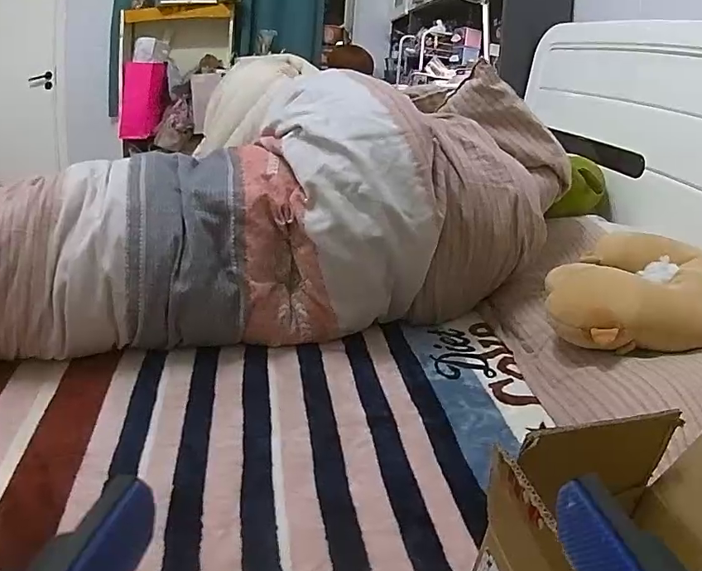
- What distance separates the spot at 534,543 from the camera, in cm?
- around 21.3 cm
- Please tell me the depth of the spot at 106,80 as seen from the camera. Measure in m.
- around 2.610 m
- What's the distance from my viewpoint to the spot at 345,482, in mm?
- around 456 mm
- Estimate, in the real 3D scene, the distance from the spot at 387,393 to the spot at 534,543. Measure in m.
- around 0.394 m
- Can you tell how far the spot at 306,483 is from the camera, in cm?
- around 45.4 cm
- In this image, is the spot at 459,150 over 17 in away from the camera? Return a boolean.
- true
